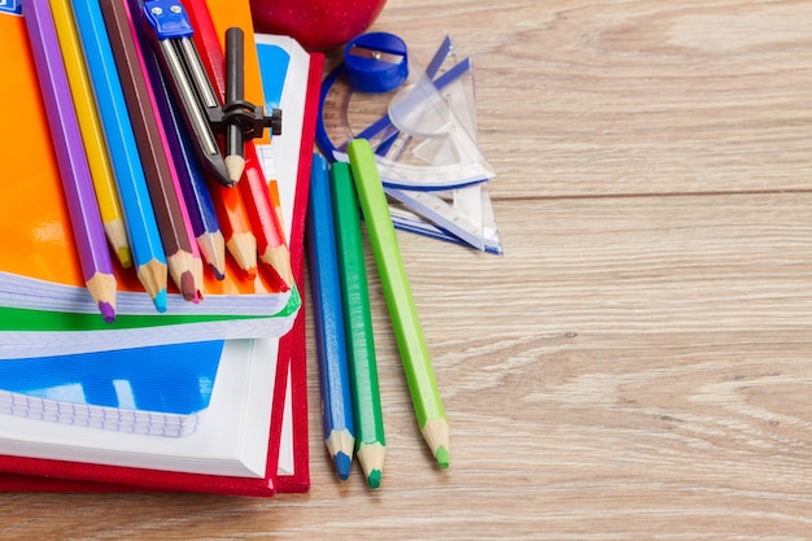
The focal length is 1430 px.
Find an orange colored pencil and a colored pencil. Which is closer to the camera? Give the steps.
Orange colored pencil: pixel (235, 226), depth ≈ 50.4 cm
Colored pencil: pixel (358, 326), depth ≈ 57.5 cm
Comparison: 50.4 < 57.5
Answer: orange colored pencil
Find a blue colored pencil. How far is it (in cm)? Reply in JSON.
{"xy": [330, 321], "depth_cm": 57.5}
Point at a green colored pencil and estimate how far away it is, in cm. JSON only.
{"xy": [400, 300], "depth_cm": 58.4}
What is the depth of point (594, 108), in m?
0.688
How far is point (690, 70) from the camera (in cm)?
71.2
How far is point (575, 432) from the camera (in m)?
0.563
